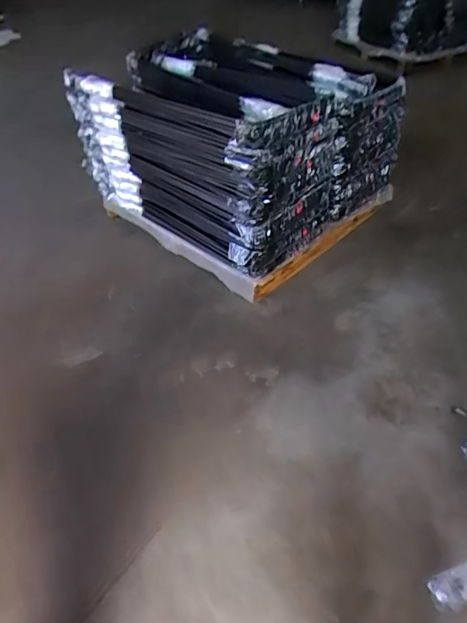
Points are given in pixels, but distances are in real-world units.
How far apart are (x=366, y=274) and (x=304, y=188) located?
458 mm

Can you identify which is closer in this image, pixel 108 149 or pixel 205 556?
pixel 205 556

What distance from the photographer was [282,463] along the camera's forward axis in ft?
4.430

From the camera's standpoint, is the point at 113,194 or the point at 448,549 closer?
the point at 448,549

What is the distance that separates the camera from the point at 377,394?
4.824ft

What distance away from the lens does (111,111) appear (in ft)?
5.131

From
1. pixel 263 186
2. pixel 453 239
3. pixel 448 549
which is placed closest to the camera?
pixel 448 549

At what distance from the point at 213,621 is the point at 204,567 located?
0.378ft

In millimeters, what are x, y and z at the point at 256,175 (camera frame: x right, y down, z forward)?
(69, -413, 1416)

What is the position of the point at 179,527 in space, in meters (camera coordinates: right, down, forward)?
(-0.141, 0.567, 1.215)

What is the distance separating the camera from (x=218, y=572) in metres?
1.153

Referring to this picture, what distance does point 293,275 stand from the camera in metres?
1.825

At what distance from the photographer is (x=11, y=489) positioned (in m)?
1.367

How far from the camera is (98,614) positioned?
1.090 m

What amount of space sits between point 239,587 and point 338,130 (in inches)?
56.26

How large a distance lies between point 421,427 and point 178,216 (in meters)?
1.134

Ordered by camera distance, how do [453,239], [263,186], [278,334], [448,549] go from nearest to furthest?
[448,549] < [263,186] < [278,334] < [453,239]

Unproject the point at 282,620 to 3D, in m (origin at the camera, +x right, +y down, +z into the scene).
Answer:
(0.113, 0.718, 1.078)

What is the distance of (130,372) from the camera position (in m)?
1.629

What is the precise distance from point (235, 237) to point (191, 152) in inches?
12.74

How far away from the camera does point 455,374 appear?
5.030 feet

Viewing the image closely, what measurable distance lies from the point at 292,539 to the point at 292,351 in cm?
59.6

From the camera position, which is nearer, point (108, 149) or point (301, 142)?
point (301, 142)
